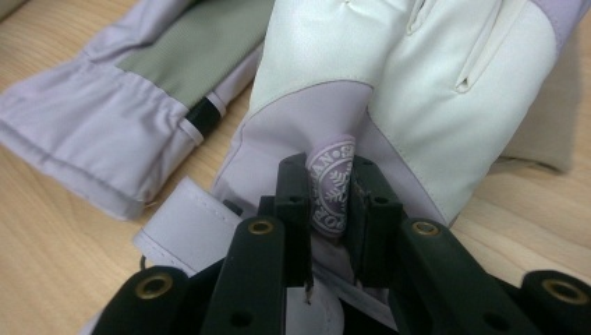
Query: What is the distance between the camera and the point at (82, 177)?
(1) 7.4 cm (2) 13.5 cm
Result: 2
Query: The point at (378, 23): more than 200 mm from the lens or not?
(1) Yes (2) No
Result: 2
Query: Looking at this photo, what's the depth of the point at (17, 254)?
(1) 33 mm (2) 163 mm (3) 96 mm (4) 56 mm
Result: 2
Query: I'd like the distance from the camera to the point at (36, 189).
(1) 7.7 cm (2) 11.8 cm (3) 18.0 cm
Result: 3
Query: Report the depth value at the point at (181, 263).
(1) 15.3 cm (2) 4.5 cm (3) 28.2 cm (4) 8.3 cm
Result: 4
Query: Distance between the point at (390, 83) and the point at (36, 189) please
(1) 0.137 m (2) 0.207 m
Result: 2
